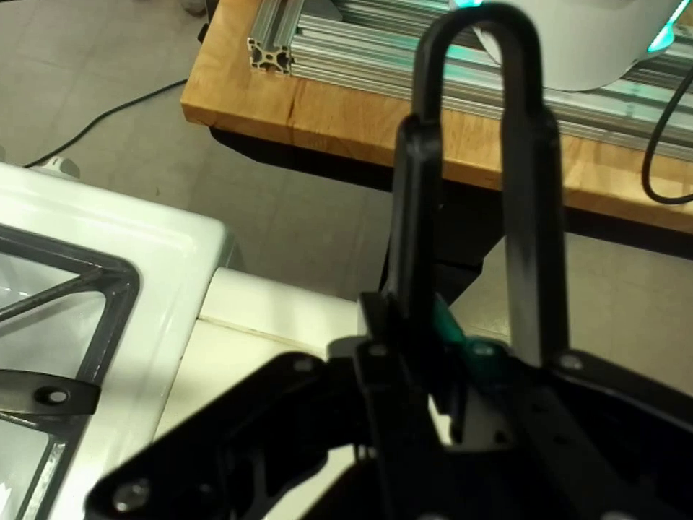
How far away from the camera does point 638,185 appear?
18.67 inches

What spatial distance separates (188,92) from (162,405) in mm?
280

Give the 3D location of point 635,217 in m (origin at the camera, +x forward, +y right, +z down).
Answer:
(0.491, 0.255, -0.038)

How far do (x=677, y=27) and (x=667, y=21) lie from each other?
0.235ft

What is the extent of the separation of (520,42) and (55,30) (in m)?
1.863

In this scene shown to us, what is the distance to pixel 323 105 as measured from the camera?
1.557 feet

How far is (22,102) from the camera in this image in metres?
1.504

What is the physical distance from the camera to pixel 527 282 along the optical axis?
14.2 cm

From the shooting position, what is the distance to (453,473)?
8.2 cm

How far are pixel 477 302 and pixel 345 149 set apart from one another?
39.25 inches

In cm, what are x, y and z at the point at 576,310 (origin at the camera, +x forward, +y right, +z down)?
(142.4, 59.3, 13.3)

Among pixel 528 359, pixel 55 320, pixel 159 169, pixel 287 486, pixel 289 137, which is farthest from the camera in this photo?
pixel 159 169

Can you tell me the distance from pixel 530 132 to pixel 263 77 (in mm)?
384

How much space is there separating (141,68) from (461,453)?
1.725m

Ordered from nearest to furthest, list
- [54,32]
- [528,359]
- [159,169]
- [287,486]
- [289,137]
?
[287,486]
[528,359]
[289,137]
[159,169]
[54,32]

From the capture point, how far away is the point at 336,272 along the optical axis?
1401mm

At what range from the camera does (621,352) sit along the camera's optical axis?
139.7 centimetres

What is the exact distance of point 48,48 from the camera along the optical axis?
1572 millimetres

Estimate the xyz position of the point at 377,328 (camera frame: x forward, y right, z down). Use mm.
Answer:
(142, 8, 18)

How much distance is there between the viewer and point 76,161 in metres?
1.454

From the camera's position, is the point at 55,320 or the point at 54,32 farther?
the point at 54,32

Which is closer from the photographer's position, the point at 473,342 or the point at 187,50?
the point at 473,342

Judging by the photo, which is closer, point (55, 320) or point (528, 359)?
point (528, 359)
